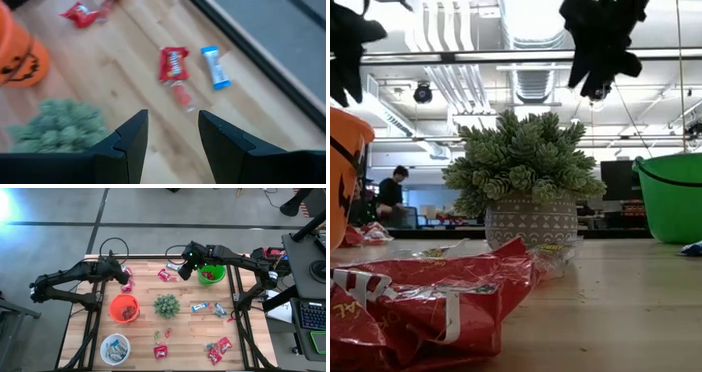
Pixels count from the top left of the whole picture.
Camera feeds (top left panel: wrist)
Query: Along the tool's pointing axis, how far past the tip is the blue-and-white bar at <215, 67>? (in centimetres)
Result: 24.3 centimetres
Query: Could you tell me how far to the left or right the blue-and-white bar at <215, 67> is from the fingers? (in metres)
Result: right by 0.100 metres
